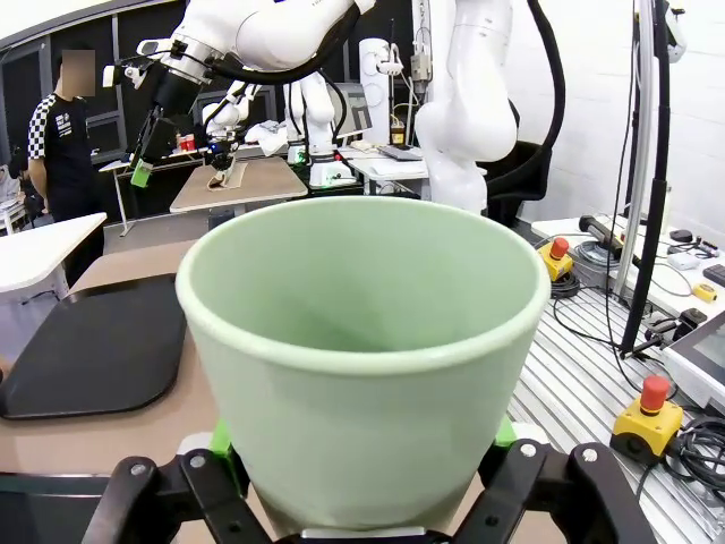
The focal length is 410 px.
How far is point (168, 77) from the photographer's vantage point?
46.7 centimetres

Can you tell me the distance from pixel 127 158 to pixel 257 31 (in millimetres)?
4036

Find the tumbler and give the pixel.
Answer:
[363,363]

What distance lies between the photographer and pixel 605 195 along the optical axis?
2435mm

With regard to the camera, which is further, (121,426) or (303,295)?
(121,426)

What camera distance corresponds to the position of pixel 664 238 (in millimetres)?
1026

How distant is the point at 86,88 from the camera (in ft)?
5.49

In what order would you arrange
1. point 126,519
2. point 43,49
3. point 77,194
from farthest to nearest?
point 43,49
point 77,194
point 126,519

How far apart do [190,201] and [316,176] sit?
56.2 cm

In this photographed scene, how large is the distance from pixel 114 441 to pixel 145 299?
0.31 metres

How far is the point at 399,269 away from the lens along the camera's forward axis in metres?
0.14

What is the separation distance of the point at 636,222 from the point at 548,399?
44.5 centimetres

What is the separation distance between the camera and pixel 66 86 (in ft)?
5.13

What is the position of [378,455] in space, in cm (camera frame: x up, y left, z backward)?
(-3.3, -0.3, -7.2)

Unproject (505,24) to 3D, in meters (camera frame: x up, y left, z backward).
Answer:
(0.465, -0.263, -0.617)

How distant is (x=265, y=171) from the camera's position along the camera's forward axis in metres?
2.09

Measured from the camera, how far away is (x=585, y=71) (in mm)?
2348

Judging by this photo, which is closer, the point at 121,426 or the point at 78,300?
the point at 121,426
